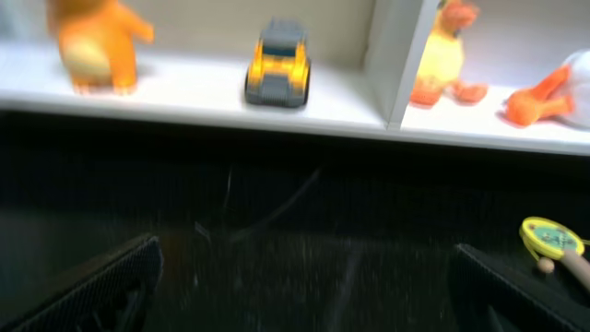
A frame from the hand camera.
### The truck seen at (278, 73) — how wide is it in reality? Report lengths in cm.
5.9

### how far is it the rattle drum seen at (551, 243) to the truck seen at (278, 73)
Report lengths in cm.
32.8

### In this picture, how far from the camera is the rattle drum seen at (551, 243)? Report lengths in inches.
12.0

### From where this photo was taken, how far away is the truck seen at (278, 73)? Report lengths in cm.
29.5

